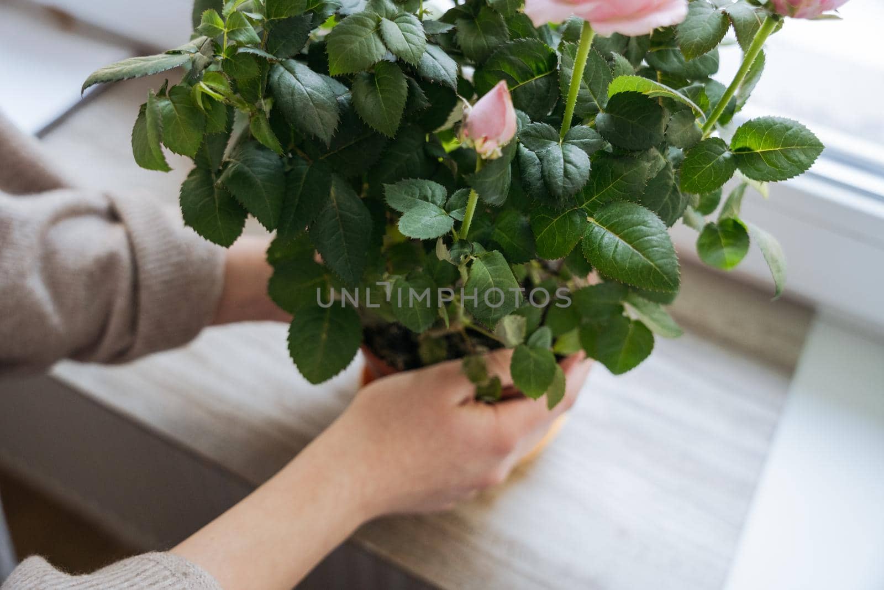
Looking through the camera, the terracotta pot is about 25in away.
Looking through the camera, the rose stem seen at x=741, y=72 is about 18in away.
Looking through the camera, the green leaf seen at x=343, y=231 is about 19in away.
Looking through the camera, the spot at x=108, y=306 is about 25in away.
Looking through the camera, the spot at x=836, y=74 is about 27in away.
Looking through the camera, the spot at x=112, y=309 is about 25in away.
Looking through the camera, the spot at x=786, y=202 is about 27in away.
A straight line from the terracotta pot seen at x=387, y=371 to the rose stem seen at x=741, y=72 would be 11in long.
